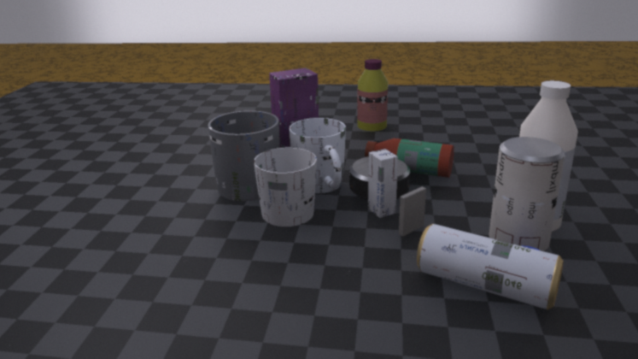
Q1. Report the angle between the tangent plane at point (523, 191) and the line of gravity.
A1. 0 deg

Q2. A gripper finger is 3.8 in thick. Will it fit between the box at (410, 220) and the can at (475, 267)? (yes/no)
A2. no

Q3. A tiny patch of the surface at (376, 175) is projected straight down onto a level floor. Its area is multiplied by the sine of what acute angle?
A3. 0 deg

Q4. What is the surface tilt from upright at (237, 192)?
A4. 4 deg

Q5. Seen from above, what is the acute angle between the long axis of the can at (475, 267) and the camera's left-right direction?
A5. 30 deg

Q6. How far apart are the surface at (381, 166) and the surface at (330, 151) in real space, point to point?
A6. 3.1 in

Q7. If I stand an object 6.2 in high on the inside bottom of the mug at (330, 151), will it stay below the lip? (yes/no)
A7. no

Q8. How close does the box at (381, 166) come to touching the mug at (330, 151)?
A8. 1.4 in

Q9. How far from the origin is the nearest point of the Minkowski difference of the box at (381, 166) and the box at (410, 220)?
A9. 1.5 in

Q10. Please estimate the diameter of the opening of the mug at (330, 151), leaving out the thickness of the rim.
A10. 3.0 in

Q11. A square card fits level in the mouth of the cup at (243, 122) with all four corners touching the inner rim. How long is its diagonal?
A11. 3.7 in

